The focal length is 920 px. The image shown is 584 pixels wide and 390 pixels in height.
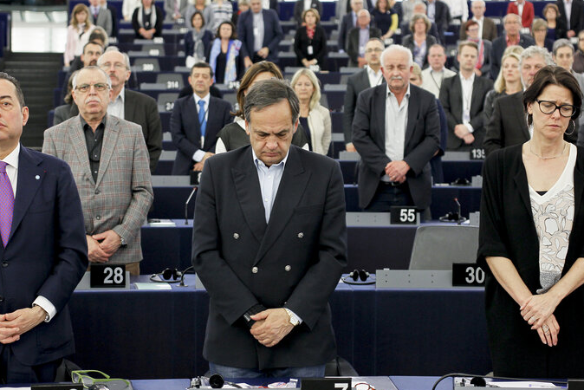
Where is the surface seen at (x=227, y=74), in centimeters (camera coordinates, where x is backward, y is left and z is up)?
(-988, 69, 129)

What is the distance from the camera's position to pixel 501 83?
5751 mm

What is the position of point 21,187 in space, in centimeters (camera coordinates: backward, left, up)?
(-266, 78, 2)

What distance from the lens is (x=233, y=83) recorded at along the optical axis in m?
9.71

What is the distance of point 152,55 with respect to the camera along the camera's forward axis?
1197 cm

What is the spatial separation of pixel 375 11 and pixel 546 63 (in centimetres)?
862

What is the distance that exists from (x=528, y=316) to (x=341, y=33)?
9.74m

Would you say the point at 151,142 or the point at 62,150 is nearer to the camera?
the point at 62,150

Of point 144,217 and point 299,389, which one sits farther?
point 144,217

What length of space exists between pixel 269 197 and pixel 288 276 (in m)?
0.23

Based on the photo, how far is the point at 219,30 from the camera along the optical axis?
9615mm

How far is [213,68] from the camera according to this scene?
9.86 metres

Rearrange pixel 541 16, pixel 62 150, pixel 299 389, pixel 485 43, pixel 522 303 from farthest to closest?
1. pixel 541 16
2. pixel 485 43
3. pixel 62 150
4. pixel 522 303
5. pixel 299 389

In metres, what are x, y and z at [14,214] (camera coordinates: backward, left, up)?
(-2.63, 0.79, -0.06)

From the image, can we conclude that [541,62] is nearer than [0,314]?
No

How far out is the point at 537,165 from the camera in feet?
8.79

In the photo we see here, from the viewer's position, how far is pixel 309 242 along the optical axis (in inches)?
101

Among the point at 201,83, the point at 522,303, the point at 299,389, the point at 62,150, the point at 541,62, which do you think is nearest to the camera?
the point at 299,389

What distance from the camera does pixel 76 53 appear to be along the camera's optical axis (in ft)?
32.9

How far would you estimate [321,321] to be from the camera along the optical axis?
8.42ft

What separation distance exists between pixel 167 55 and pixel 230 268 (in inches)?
418

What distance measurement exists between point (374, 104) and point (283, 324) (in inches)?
95.9

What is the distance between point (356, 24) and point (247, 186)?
9.55 metres
